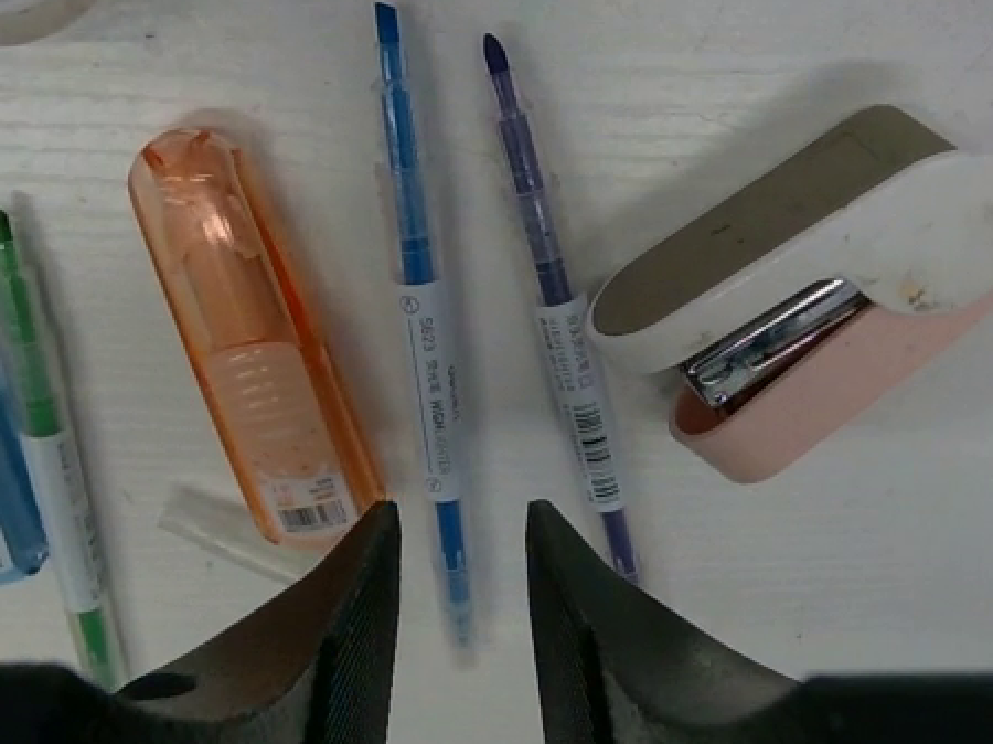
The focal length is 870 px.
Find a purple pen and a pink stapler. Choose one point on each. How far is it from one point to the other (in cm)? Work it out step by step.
Purple pen: at (557, 301), depth ≈ 15.4 cm
Pink stapler: at (830, 285), depth ≈ 13.3 cm
Gap across the image ≈ 4.0 cm
Depth gap = 15.4 - 13.3 = 2.1 cm
Distance = √(gap across the image² + depth gap²) = √(4.0² + 2.1²) = 4.5 cm
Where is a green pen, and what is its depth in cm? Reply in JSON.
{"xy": [45, 453], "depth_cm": 17.2}
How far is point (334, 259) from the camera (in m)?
0.158
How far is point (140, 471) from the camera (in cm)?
18.4
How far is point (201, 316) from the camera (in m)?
0.152
